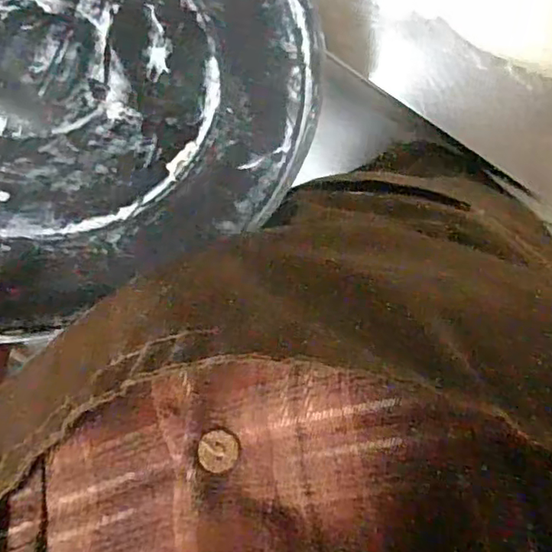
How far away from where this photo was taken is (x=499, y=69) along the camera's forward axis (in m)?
0.514

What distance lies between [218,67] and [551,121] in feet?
1.062

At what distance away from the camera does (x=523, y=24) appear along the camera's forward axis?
19.12 inches

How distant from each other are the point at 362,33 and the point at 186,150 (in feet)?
0.741

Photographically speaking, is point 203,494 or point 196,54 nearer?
point 203,494

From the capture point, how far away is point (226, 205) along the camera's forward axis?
41.8 cm

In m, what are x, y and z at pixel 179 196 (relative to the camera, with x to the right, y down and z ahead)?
(-0.070, -0.060, 0.420)

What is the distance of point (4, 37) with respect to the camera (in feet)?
1.356

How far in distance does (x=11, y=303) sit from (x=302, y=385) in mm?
257

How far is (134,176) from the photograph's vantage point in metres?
0.422

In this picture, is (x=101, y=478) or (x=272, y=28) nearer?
(x=101, y=478)

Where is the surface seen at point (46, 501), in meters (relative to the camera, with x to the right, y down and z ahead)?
(-0.069, 0.068, 0.187)

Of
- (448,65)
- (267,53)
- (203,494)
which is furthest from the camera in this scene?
(448,65)

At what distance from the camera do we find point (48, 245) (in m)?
0.398

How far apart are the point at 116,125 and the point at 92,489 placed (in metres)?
0.307

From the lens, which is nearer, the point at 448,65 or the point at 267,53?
the point at 267,53

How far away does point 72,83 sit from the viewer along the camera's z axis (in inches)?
16.49

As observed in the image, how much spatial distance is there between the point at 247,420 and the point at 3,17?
38.2 centimetres

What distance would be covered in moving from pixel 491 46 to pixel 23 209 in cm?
42.5

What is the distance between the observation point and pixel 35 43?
41.5cm

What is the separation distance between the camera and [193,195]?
0.421 meters

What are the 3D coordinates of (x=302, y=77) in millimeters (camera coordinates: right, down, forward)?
(22, -157, 434)

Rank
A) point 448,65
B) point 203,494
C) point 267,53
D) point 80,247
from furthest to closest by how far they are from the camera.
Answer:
point 448,65 → point 267,53 → point 80,247 → point 203,494
